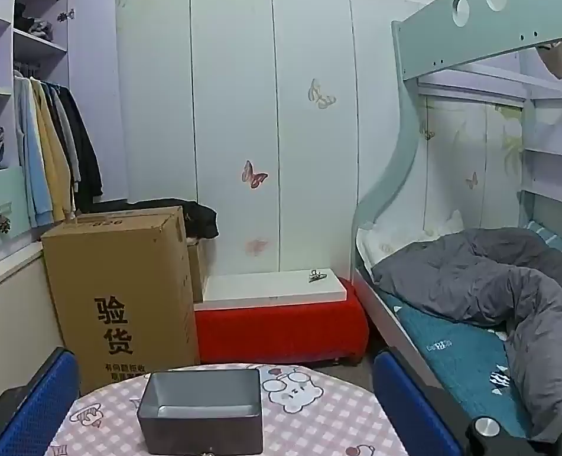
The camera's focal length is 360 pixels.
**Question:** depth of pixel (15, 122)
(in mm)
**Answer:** 1012 millimeters

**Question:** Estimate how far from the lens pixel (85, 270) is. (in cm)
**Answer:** 102.8 centimeters

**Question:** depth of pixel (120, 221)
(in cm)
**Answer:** 112.6 centimeters

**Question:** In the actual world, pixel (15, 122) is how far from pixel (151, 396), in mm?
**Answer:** 1150 millimeters

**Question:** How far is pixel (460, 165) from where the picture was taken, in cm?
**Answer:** 182.6 centimeters

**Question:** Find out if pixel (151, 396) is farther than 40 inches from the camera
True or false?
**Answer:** false

